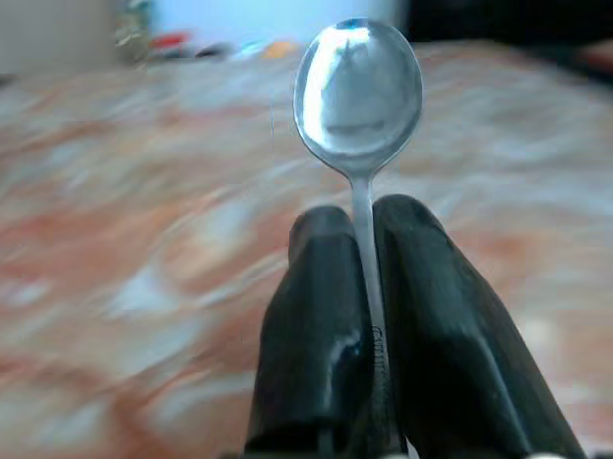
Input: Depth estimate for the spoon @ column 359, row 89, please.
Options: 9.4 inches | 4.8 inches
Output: 4.8 inches
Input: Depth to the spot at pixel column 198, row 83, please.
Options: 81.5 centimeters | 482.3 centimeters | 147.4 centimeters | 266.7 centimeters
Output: 81.5 centimeters
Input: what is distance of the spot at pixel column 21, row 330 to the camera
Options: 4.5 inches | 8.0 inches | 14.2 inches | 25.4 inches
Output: 8.0 inches
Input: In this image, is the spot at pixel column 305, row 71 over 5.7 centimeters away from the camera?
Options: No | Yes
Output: Yes
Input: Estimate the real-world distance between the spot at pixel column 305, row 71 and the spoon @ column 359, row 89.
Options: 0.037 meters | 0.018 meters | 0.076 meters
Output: 0.018 meters
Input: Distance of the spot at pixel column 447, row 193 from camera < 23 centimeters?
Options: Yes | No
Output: No
